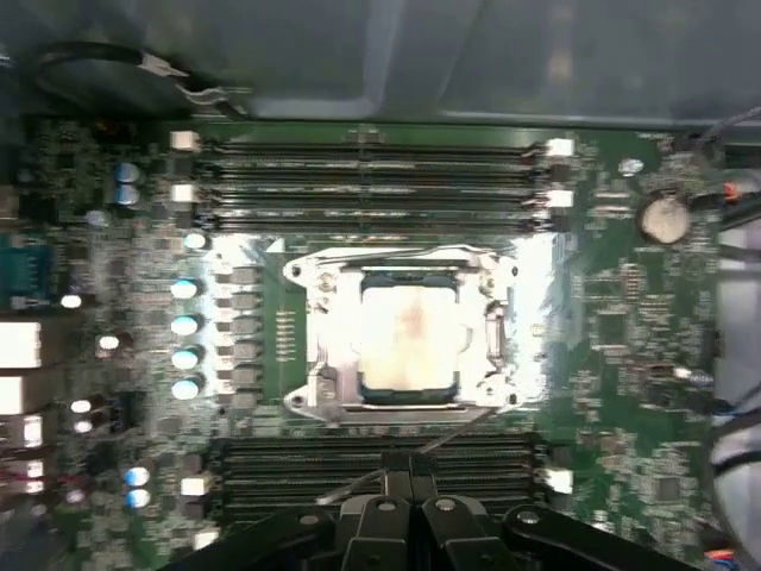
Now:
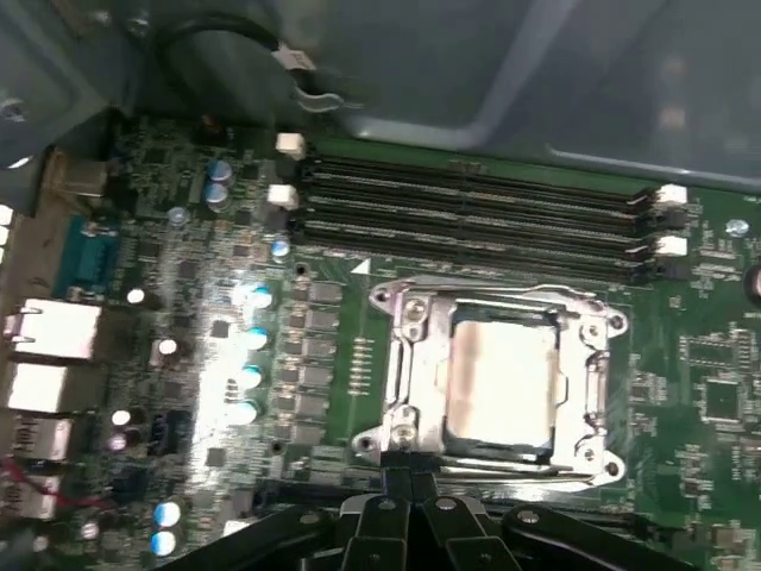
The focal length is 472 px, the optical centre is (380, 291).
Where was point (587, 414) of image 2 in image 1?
[489, 356]
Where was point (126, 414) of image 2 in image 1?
[85, 403]
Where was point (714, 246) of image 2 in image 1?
[608, 187]
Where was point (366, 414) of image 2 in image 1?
[294, 376]
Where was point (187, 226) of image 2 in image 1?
[108, 227]
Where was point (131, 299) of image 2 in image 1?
[68, 305]
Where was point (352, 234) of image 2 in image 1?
[262, 218]
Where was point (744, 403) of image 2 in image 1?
[632, 330]
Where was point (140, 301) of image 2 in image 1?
[77, 305]
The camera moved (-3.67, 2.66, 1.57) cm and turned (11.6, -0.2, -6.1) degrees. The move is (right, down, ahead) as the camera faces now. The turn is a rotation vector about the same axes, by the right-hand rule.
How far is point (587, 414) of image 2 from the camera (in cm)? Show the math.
In image 1: (489, 356)
Lens distortion: small
Without the rotation = (489, 356) rotated by (-11.6, 0.2, 6.1) degrees = (483, 470)
Parallax in x = 483 − 587 = -104 px
Pixels from centre = 483 − 380 = 103 px
Depth = (focal length × move right − pixels from centre × move ahead) ÷ parallax = (472 × (-3.67) − 103 × 1.57) ÷ (-104) = (-1732.24 − 161.71) ÷ (-104) = -1893.95 ÷ (-104) = 18.2 cm
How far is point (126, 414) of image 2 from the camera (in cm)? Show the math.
In image 1: (85, 403)
Lens distortion: small
Without the rotation = (85, 403) rotated by (-11.6, 0.2, 6.1) degrees = (52, 475)
Parallax in x = 52 − 126 = -74 px
Pixels from centre = 52 − 380 = -328 px
Depth = (focal length × move right − pixels from centre × move ahead) ÷ parallax = (472 × (-3.67) − (-328) × 1.57) ÷ (-74) = (-1732.24 − (-514.96)) ÷ (-74) = -1217.28 ÷ (-74) = 16.4 cm
